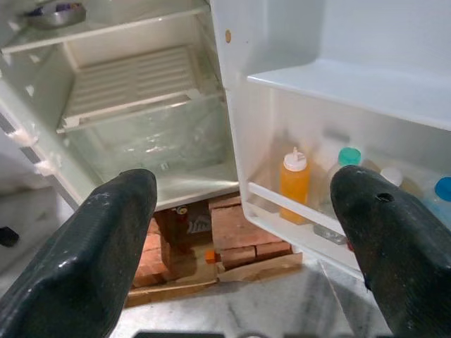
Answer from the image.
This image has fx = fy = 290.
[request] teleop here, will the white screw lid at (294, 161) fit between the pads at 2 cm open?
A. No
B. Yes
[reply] A. No
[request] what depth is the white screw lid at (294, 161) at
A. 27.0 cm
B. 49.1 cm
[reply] B. 49.1 cm
